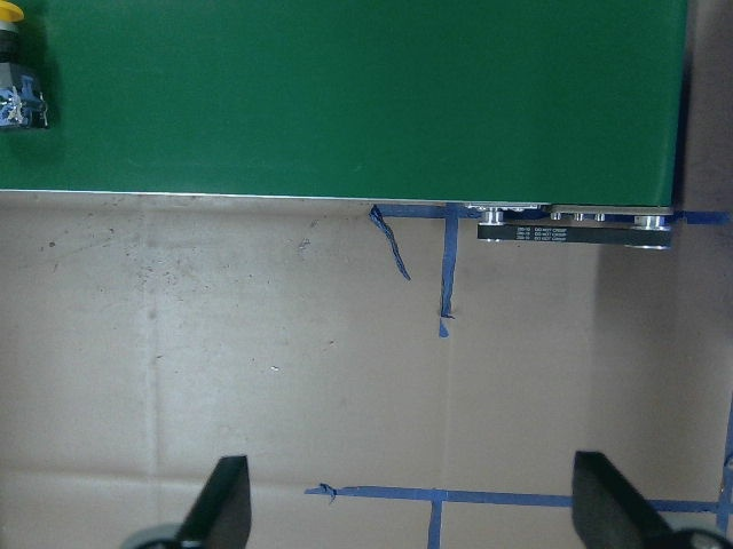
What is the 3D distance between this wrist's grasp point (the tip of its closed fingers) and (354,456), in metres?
0.310

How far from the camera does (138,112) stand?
0.358m

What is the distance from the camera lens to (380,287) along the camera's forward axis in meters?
0.433

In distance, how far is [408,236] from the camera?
1.398 ft

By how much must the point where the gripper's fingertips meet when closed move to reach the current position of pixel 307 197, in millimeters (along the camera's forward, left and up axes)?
(196, 55, 110)

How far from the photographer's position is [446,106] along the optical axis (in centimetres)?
34.6

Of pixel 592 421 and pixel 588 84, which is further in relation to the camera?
pixel 592 421

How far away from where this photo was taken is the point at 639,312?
0.424 m

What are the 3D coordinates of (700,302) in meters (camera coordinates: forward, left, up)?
(0.420, -0.260, -0.025)

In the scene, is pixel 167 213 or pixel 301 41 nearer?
pixel 301 41

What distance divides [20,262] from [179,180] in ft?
0.639

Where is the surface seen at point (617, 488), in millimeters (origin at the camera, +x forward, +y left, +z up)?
(122, -57, -51)

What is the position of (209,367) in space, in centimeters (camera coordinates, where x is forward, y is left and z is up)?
(44.9, 13.9, -8.2)

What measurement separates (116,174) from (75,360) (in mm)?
188

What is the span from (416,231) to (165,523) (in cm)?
34.1

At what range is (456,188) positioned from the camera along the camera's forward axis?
1.147 feet

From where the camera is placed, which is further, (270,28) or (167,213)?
(167,213)

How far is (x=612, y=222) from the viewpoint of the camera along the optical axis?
35.8 cm

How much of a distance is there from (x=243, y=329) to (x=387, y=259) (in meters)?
0.135

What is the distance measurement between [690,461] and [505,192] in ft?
0.945

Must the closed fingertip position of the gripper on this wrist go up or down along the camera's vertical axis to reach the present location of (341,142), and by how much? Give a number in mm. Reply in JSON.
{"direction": "up", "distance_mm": 146}

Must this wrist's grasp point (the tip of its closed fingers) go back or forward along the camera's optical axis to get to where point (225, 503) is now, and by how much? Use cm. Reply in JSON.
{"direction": "back", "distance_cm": 3.8}

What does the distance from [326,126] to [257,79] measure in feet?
0.183

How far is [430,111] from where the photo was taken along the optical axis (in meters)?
0.347

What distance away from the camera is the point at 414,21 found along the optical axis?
0.340 m
